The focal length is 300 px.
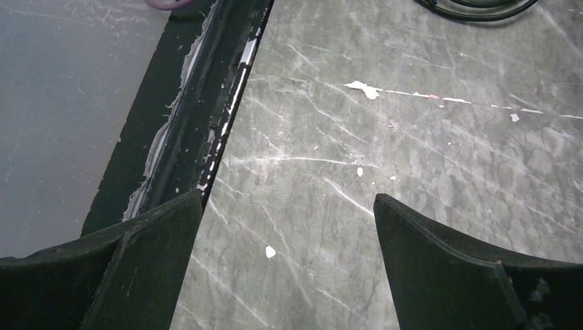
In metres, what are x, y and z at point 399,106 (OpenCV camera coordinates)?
(0.096, -0.054, 0.279)

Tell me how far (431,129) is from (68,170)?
37.2cm

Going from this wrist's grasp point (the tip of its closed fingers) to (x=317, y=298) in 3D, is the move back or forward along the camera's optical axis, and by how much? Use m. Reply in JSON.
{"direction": "forward", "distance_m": 0.095}

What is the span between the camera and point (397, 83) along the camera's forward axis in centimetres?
28.7

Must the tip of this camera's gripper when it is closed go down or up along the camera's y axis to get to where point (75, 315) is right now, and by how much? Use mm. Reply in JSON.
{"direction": "down", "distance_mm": 17}

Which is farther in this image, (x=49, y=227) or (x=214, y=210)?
(x=49, y=227)

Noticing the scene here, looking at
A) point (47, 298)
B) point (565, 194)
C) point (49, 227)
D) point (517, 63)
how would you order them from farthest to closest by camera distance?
point (49, 227)
point (517, 63)
point (565, 194)
point (47, 298)

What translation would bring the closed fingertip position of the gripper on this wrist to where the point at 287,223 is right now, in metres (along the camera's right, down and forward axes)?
(-0.003, 0.034, 0.117)

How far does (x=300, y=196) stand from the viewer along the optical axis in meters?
0.27

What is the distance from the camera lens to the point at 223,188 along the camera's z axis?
11.24 inches

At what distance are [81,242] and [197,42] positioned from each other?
301mm

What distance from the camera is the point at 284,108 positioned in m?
0.30

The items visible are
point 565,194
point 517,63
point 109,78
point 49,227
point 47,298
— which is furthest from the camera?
point 109,78

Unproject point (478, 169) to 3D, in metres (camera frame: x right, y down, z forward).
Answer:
(0.154, 0.005, 0.251)

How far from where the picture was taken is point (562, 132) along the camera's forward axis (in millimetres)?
249

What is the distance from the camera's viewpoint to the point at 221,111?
1.017 feet

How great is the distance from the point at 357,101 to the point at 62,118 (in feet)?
1.09

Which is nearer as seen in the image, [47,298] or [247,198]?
[47,298]

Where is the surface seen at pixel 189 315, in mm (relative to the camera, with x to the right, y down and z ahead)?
(-93, 132, 257)

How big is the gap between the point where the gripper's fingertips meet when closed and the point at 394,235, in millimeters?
56

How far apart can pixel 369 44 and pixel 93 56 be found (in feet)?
1.07

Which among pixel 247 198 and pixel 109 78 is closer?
pixel 247 198

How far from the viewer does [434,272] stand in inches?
3.24

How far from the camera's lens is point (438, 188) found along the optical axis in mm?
253

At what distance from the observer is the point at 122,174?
11.95 inches

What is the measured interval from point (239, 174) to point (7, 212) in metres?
0.26

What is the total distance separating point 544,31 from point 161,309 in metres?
0.37
